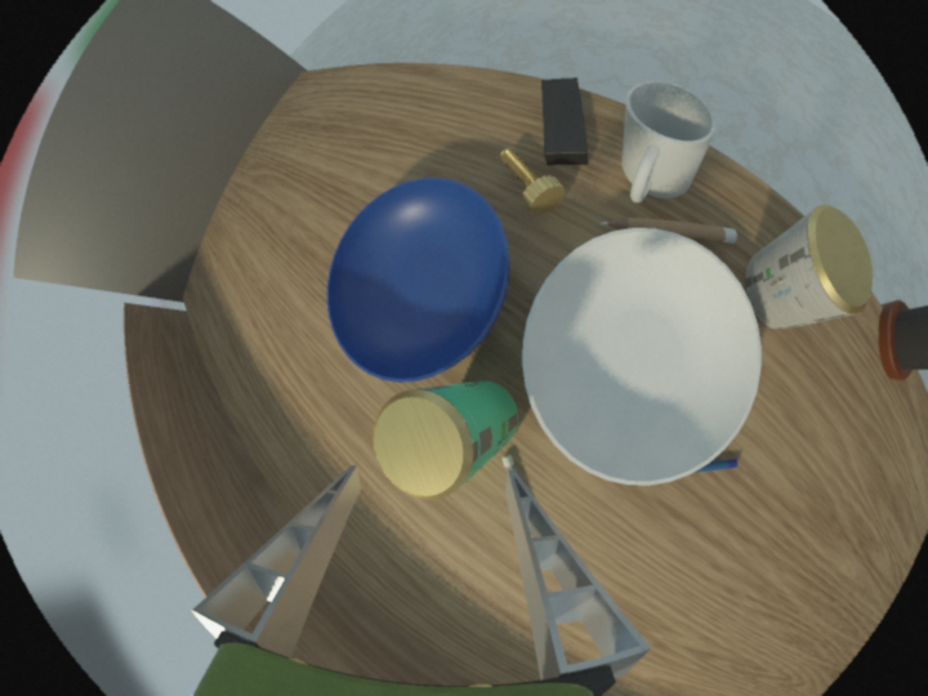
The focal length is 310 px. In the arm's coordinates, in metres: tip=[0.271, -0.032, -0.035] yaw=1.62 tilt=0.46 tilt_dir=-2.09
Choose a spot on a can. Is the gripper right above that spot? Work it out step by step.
Can: pixel (442, 435)
Spot straight below the gripper: (452, 466)
Gap right in the picture ~ -0.005 m
Gap up in the picture ~ 0.017 m
Picture right, in the arm's axes = (cos(yaw), sin(yaw)) = (cos(1.62), sin(1.62)) = (-0.049, 0.999)
Picture up, in the arm's axes = (-sin(yaw), cos(yaw)) = (-0.999, -0.049)
Move = gap right * picture right + gap up * picture up = -0.005 * (-0.049, 0.999) + 0.017 * (-0.999, -0.049) = (-0.017, -0.006) m
New position = tip + move = (0.271, -0.032) + (-0.017, -0.006) = (0.254, -0.038) m
Length of the move = sqrt((-0.017)**2 + (-0.006)**2) = 0.018 m
Lined up (within 0.02 m)? 0.018 < 0.02, so yes
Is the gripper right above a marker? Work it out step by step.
Marker: pixel (678, 227)
Spot straight below the gripper: (452, 466)
Gap right in the picture ~ 0.160 m
Gap up in the picture ~ 0.168 m
Picture right, in the arm's axes = (cos(yaw), sin(yaw)) = (cos(1.62), sin(1.62)) = (-0.049, 0.999)
Picture up, in the arm's axes = (-sin(yaw), cos(yaw)) = (-0.999, -0.049)
Move = gap right * picture right + gap up * picture up = 0.160 * (-0.049, 0.999) + 0.168 * (-0.999, -0.049) = (-0.176, 0.152) m
New position = tip + move = (0.271, -0.032) + (-0.176, 0.152) = (0.095, 0.120) m
Length of the move = sqrt((-0.176)**2 + 0.152**2) = 0.233 m
Lined up (within 0.02 m)? 0.233 >= 0.02, so no
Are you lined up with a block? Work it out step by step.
Block: pixel (563, 123)
Spot straight below the gripper: (452, 466)
Gap right in the picture ~ 0.071 m
Gap up in the picture ~ 0.289 m
Picture right, in the arm's axes = (cos(yaw), sin(yaw)) = (cos(1.62), sin(1.62)) = (-0.049, 0.999)
Picture up, in the arm's axes = (-sin(yaw), cos(yaw)) = (-0.999, -0.049)
Move = gap right * picture right + gap up * picture up = 0.071 * (-0.049, 0.999) + 0.289 * (-0.999, -0.049) = (-0.292, 0.057) m
New position = tip + move = (0.271, -0.032) + (-0.292, 0.057) = (-0.021, 0.025) m
Length of the move = sqrt((-0.292)**2 + 0.057**2) = 0.298 m
Lined up (within 0.02 m)? 0.298 >= 0.02, so no
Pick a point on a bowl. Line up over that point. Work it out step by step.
Bowl: pixel (641, 356)
Spot straight below the gripper: (452, 466)
Gap right in the picture ~ 0.116 m
Gap up in the picture ~ 0.060 m
Picture right, in the arm's axes = (cos(yaw), sin(yaw)) = (cos(1.62), sin(1.62)) = (-0.049, 0.999)
Picture up, in the arm's axes = (-sin(yaw), cos(yaw)) = (-0.999, -0.049)
Move = gap right * picture right + gap up * picture up = 0.116 * (-0.049, 0.999) + 0.060 * (-0.999, -0.049) = (-0.066, 0.113) m
New position = tip + move = (0.271, -0.032) + (-0.066, 0.113) = (0.205, 0.081) m
Length of the move = sqrt((-0.066)**2 + 0.113**2) = 0.131 m
Lined up before moving (within 0.02 m)? 0.131 >= 0.02, so no
